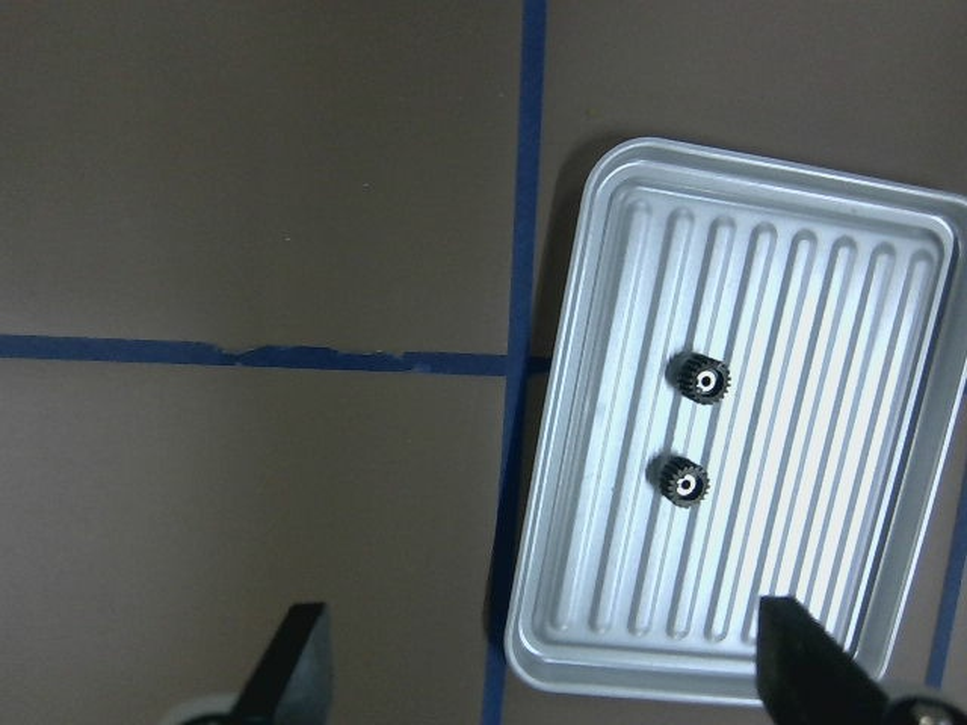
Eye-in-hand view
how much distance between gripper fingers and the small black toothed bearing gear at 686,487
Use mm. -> 189 millimetres.
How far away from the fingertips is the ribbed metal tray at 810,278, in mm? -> 238 millimetres.
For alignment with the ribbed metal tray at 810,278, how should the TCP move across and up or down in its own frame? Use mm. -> Right by 138 millimetres, then up by 78 millimetres.
